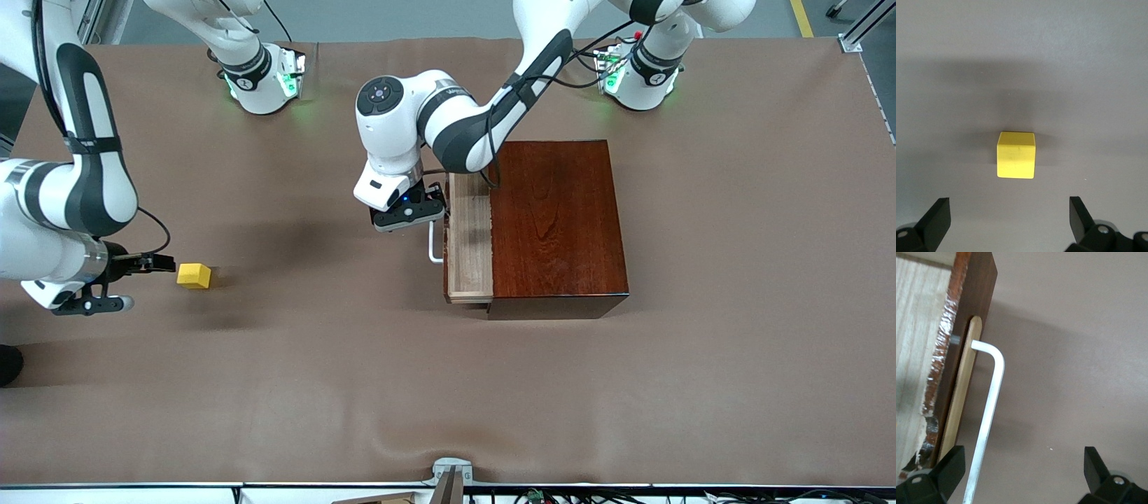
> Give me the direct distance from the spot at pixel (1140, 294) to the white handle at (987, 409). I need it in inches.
It comes to 12.1 inches.
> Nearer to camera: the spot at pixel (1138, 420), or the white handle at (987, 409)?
The closer one is the white handle at (987, 409).
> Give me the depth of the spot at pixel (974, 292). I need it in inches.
Estimated at 6.3 inches.
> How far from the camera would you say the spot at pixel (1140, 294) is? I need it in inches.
Depth: 12.1 inches.
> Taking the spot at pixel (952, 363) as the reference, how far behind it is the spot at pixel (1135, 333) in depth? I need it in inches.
Around 6.2 inches deeper.
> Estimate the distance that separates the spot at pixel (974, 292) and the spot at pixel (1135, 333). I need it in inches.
I get 10.4 inches.
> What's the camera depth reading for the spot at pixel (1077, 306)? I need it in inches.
Roughly 12.5 inches from the viewpoint.
